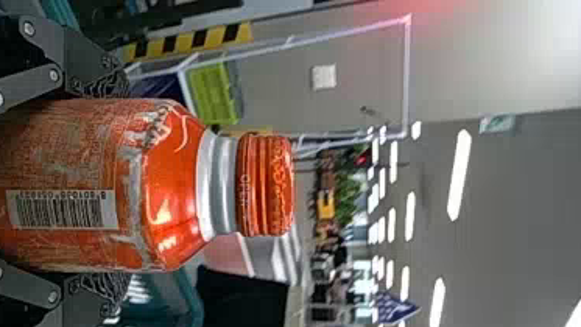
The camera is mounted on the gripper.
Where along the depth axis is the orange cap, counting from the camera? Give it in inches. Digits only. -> 4.9
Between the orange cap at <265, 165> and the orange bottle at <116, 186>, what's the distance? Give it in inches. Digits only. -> 2.0
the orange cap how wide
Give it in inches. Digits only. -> 0.9
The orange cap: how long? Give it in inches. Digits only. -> 1.5
